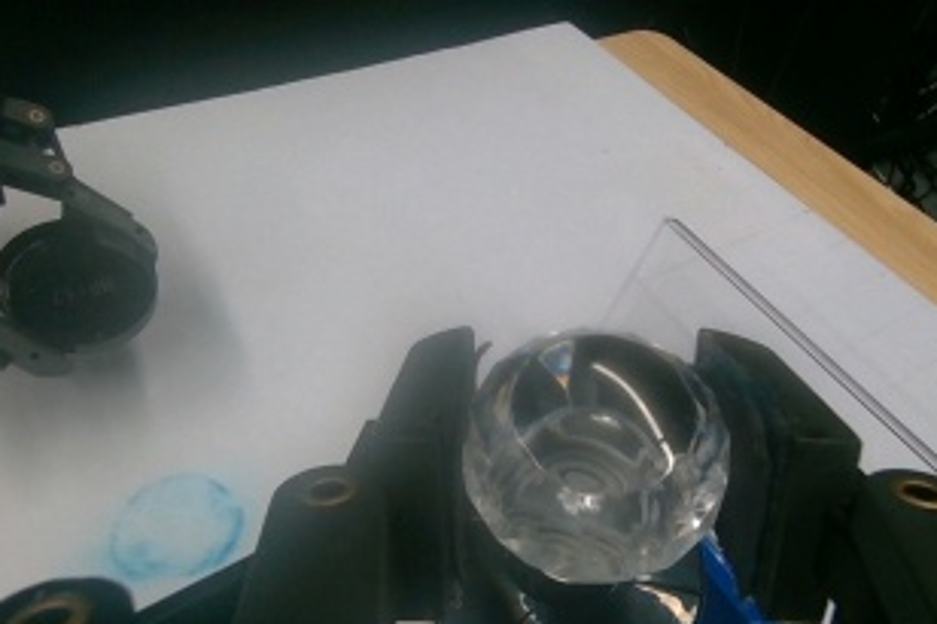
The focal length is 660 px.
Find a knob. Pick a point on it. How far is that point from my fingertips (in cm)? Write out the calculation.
Where the fingertips would meet: at (583, 403), depth ~ 11.2 cm
Knob: at (594, 455), depth ~ 8.7 cm
Forward = object depth - fingertip depth = 8.7 - 11.2 = -2.5 cm
Right of the fingertips ~ 0.0 cm
Down from the fingertips ~ 0.5 cm
Straight-line distance = sqrt(forward**2 + right**2 + down**2) = sqrt((-2.5)**2 + 0.0**2 + 0.5**2) = 2.5 cm
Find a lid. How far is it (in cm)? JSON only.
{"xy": [676, 287], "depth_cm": 25.5}
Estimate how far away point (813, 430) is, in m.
0.076
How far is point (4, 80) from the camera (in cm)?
44.9
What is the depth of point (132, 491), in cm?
26.4
